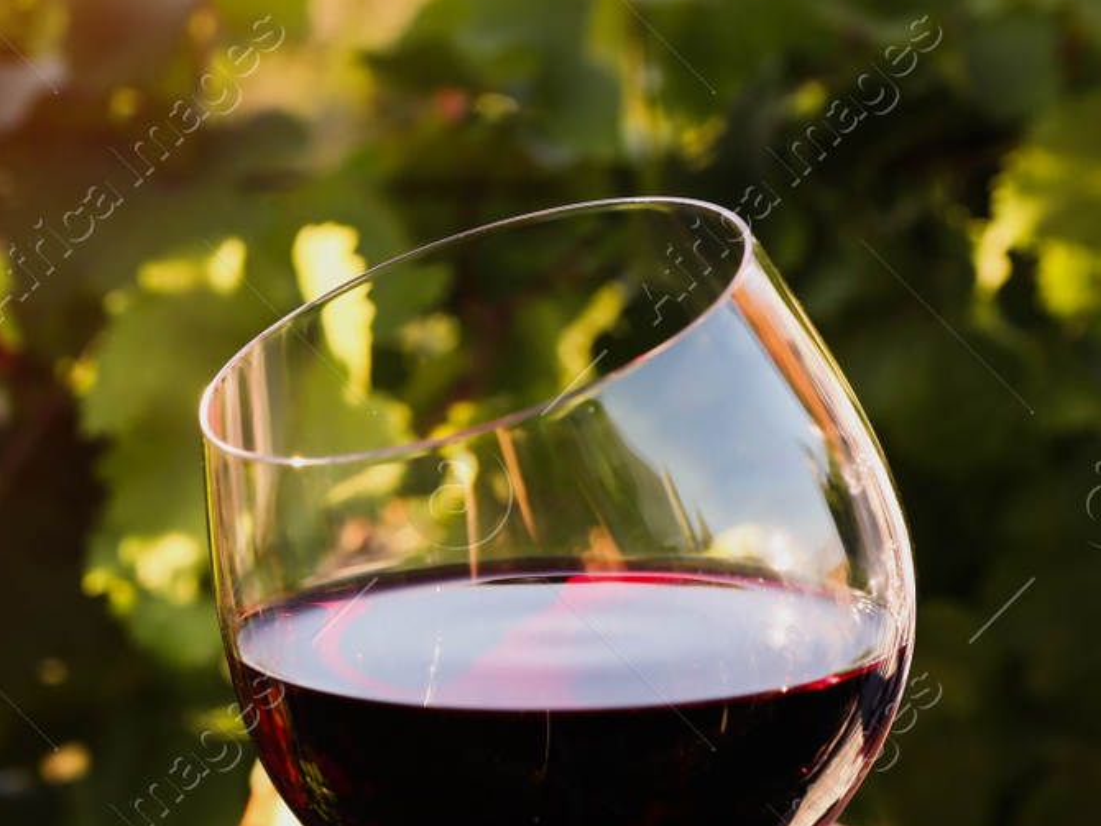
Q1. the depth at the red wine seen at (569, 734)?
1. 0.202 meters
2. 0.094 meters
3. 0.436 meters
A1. 3

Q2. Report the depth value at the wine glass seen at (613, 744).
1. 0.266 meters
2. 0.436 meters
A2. 2

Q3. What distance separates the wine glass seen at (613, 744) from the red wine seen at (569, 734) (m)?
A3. 0.007 meters.

